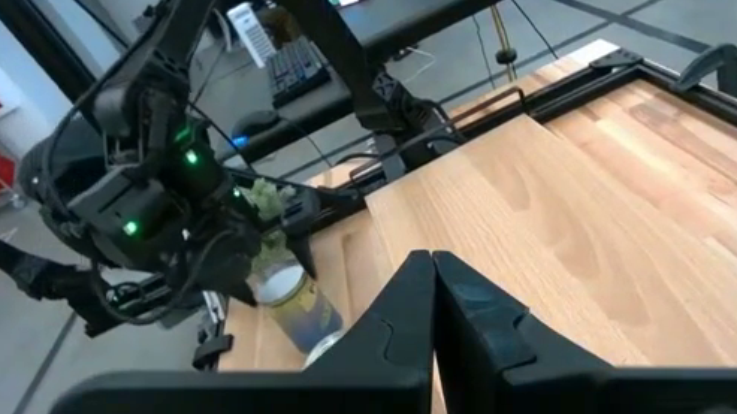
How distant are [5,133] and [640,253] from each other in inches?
202.15

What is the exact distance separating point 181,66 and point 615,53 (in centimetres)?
67.7

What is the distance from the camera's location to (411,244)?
1.427ft

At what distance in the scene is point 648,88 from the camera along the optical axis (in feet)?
2.281

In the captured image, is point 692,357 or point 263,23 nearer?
point 692,357

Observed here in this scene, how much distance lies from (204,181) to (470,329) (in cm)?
43.0

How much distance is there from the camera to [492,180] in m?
0.454

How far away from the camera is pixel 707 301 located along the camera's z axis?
27.5 cm

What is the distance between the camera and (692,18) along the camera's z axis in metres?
2.371

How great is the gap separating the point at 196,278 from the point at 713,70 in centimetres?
69.4

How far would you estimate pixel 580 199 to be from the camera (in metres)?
0.383

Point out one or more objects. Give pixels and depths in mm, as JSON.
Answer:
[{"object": "can", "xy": [289, 298], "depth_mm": 514}]

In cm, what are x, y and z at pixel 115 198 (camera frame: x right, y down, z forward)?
(-21.1, -0.8, 41.5)

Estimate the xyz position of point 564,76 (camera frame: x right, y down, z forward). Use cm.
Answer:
(33.9, -22.5, 81.7)

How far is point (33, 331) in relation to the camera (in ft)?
9.422

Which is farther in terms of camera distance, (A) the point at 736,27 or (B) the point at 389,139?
(A) the point at 736,27

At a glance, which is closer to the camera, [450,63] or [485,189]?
[485,189]

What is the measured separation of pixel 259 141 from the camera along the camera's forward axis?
42.83 inches
